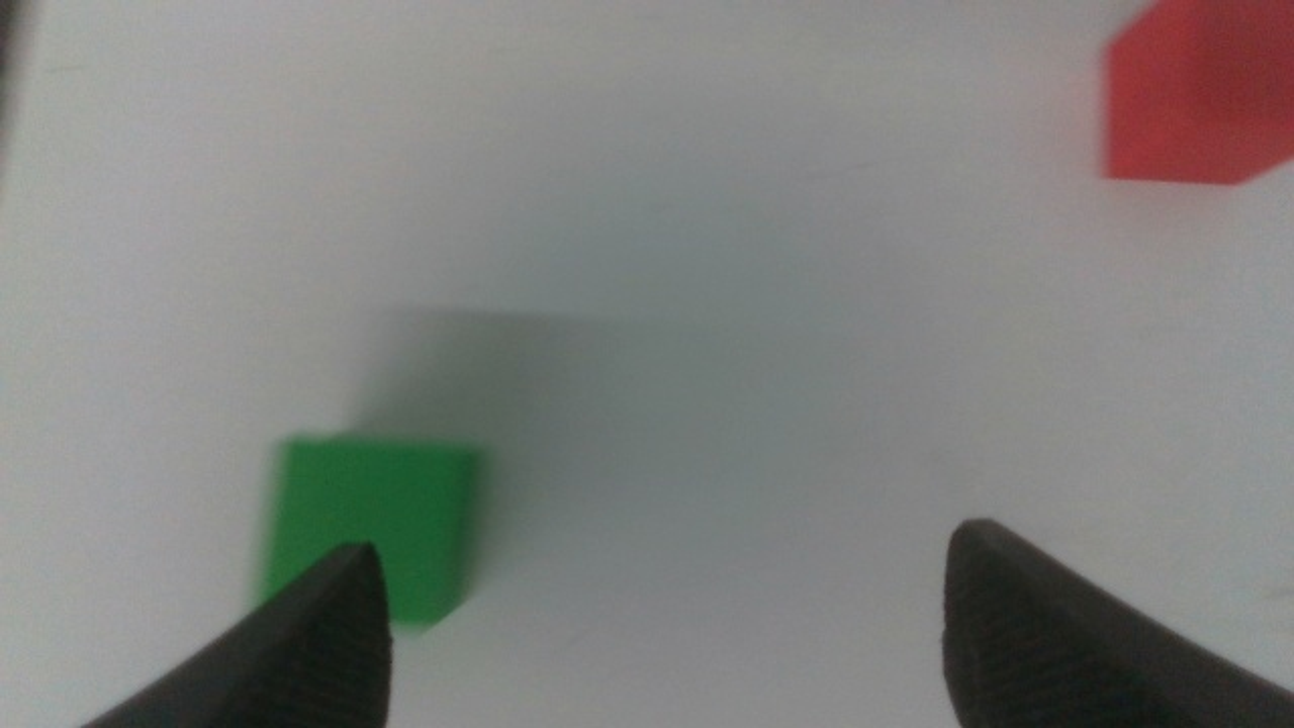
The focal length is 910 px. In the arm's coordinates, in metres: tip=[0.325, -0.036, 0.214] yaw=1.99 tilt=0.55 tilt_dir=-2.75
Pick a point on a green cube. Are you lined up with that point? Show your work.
Green cube: pixel (379, 492)
Where the gripper would land: (663, 547)
Offset right in the image ~ -0.080 m
Offset up in the image ~ 0.020 m
Image right, in the arm's axes = (cos(yaw), sin(yaw)) = (cos(1.99), sin(1.99)) = (-0.407, 0.913)
Image up, in the arm's axes = (-sin(yaw), cos(yaw)) = (-0.913, -0.407)
Move = offset right * image right + offset up * image up = -0.080 * (-0.407, 0.913) + 0.020 * (-0.913, -0.407) = (0.014, -0.081) m
Goal = tip + move = (0.325, -0.036) + (0.014, -0.081) = (0.339, -0.117) m
Length of the move = sqrt(0.014**2 + (-0.081)**2) = 0.082 m
Lined up (within 0.02 m)? 0.082 >= 0.02, so no
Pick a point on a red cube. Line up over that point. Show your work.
Red cube: pixel (1202, 57)
Where the gripper would land: (663, 547)
Offset right in the image ~ 0.173 m
Offset up in the image ~ 0.144 m
Image right, in the arm's axes = (cos(yaw), sin(yaw)) = (cos(1.99), sin(1.99)) = (-0.407, 0.913)
Image up, in the arm's axes = (-sin(yaw), cos(yaw)) = (-0.913, -0.407)
Move = offset right * image right + offset up * image up = 0.173 * (-0.407, 0.913) + 0.144 * (-0.913, -0.407) = (-0.202, 0.099) m
Goal = tip + move = (0.325, -0.036) + (-0.202, 0.099) = (0.123, 0.063) m
Length of the move = sqrt((-0.202)**2 + 0.099**2) = 0.225 m
Already lined up (within 0.02 m)? 0.225 >= 0.02, so no
